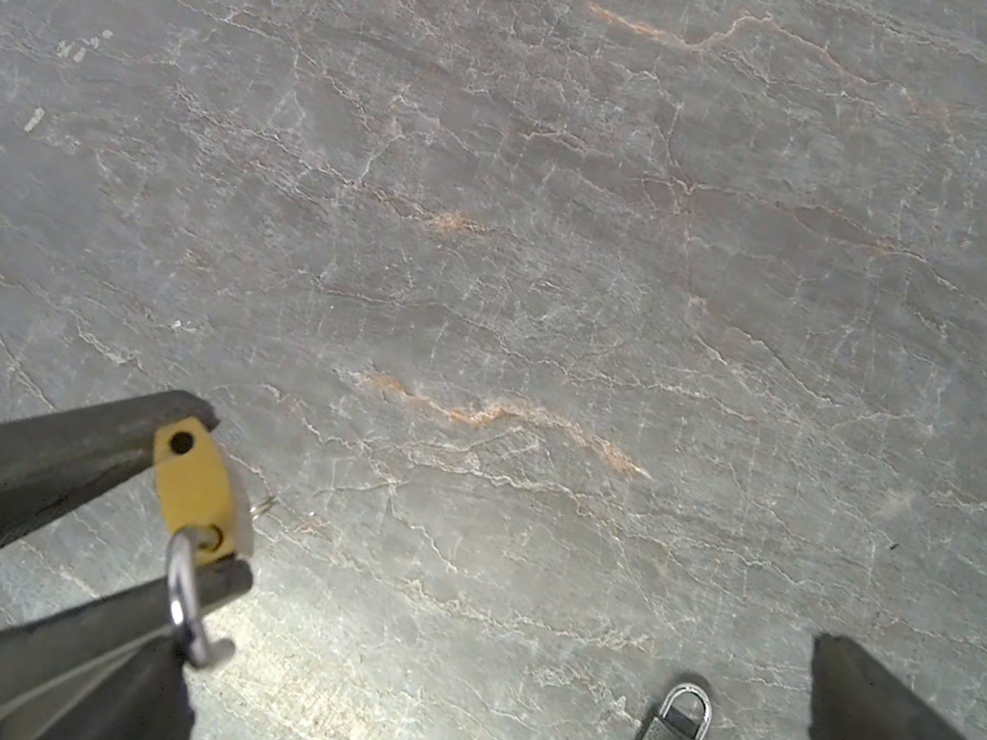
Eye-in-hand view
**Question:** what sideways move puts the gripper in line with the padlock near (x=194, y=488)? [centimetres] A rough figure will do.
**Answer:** Left: 5 centimetres

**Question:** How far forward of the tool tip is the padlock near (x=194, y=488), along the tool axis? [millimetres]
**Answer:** 27 millimetres

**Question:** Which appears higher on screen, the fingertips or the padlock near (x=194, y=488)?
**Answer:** The padlock near (x=194, y=488)

